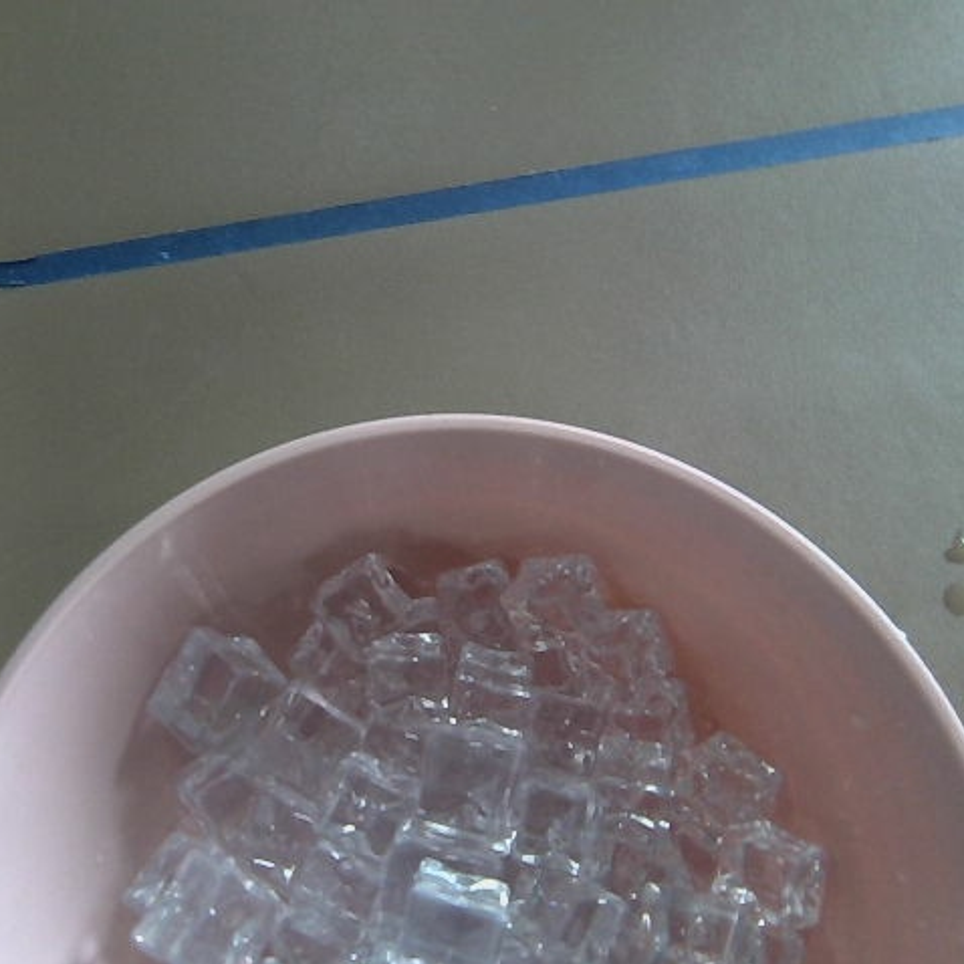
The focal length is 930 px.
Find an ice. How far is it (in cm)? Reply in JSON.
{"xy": [214, 690], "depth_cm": 23.4}
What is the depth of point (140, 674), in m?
0.219
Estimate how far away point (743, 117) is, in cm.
30.3
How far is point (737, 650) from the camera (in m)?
0.219
